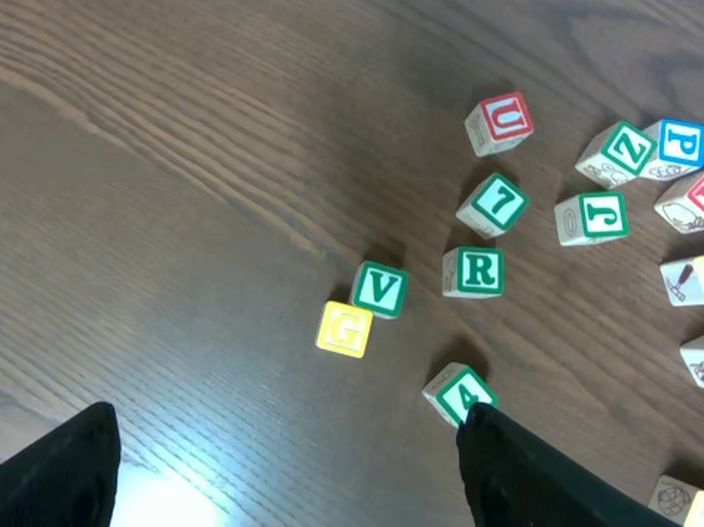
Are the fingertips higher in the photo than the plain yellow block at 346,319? no
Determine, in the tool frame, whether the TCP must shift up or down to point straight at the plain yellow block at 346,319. down
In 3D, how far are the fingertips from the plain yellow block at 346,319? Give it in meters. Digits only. 0.213
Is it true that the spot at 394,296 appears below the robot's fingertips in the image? no
